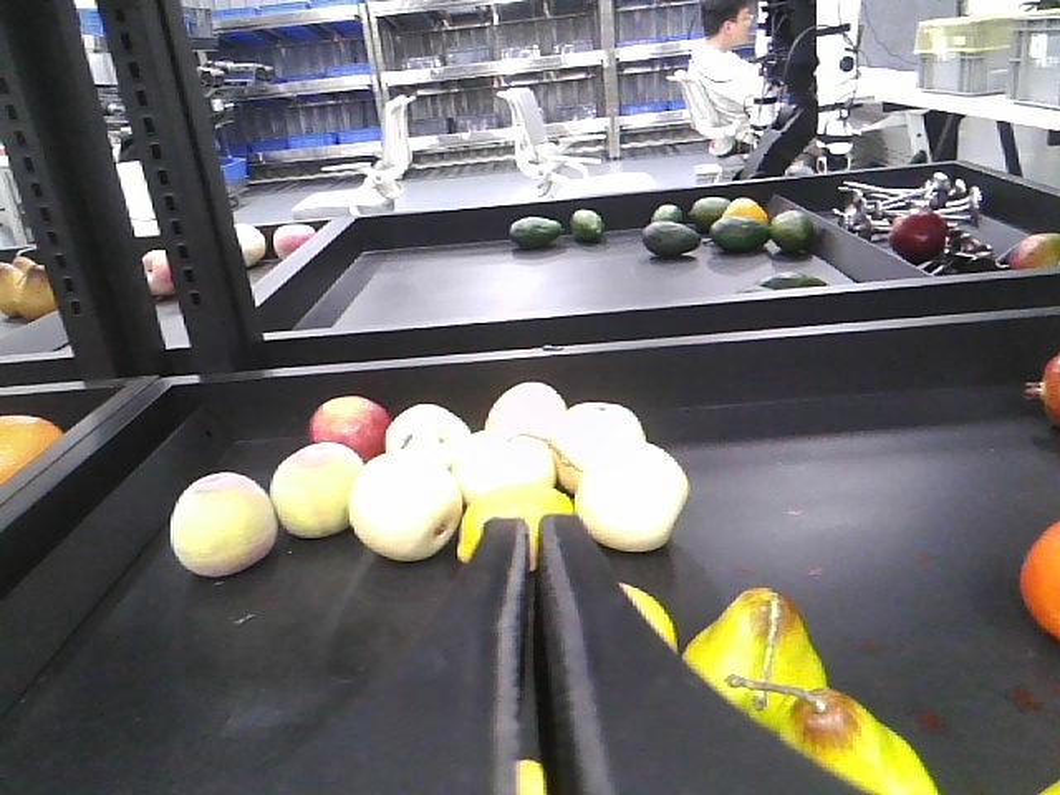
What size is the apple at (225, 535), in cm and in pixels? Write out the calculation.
Real size ≈ 7.9 cm
Opposite edges: (202, 477), (240, 571)
Apparent size = sqrt((240 - 202)^2 + (571 - 477)^2) = 101 px
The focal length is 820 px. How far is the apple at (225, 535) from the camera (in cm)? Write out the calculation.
Depth = focal length * real size / apparent size = 820 * 7.9 / 101 = 64.1 cm
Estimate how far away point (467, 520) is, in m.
0.592
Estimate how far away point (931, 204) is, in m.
1.410
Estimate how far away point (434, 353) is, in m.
0.939
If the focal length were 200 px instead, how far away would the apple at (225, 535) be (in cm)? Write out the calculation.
Depth = focal length * real size / apparent size = 200 * 7.9 / 101 = 15.6 cm
